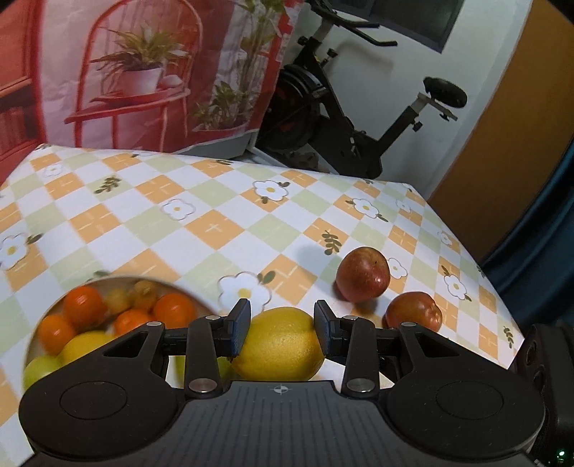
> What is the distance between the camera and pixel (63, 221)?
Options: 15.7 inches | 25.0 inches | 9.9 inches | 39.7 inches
9.9 inches
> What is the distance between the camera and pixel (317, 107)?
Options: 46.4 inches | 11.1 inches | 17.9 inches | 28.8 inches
46.4 inches
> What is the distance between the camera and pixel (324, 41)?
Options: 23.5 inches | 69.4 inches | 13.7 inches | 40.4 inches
40.4 inches
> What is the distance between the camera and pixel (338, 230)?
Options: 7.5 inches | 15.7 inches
15.7 inches
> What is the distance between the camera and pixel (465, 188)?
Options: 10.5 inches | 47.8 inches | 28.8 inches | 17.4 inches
28.8 inches
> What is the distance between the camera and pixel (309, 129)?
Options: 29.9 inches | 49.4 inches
49.4 inches
